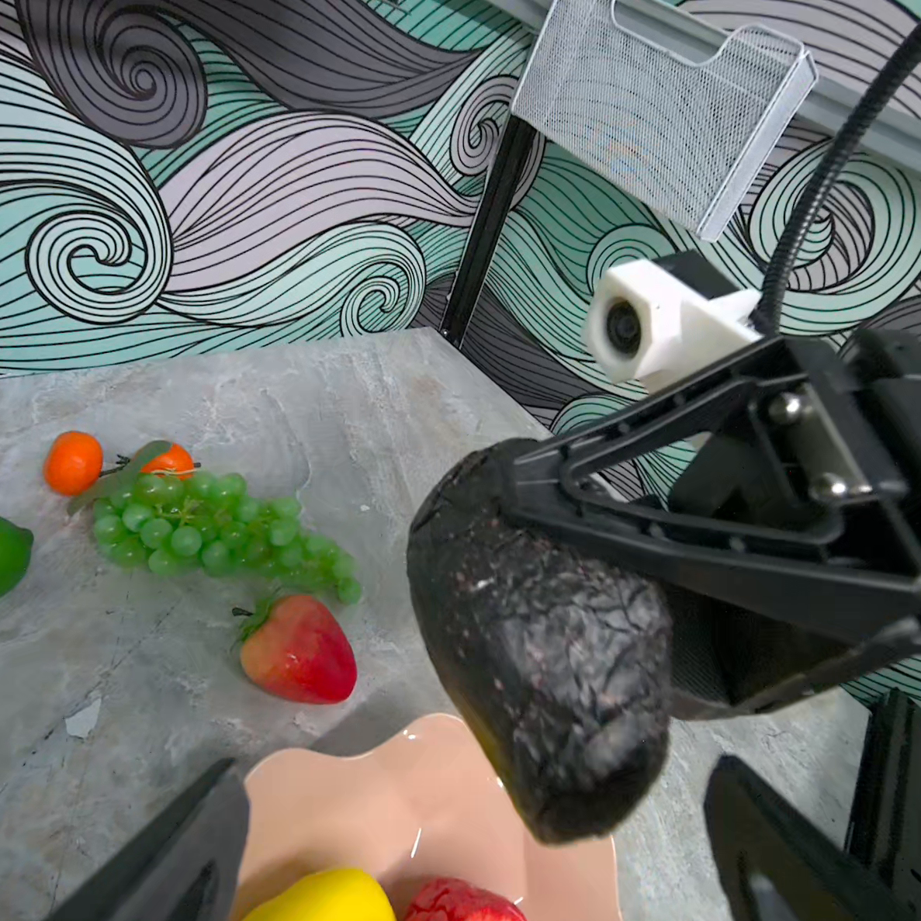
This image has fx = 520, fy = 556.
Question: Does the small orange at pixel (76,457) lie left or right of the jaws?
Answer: left

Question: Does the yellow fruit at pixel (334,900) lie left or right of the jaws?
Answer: left

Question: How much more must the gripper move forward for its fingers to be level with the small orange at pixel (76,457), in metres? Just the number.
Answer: 0.28

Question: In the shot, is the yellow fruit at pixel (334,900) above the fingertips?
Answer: no

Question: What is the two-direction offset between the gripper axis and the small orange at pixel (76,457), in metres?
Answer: left 0.28, down 0.07

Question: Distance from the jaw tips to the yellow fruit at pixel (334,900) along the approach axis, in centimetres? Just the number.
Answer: 6

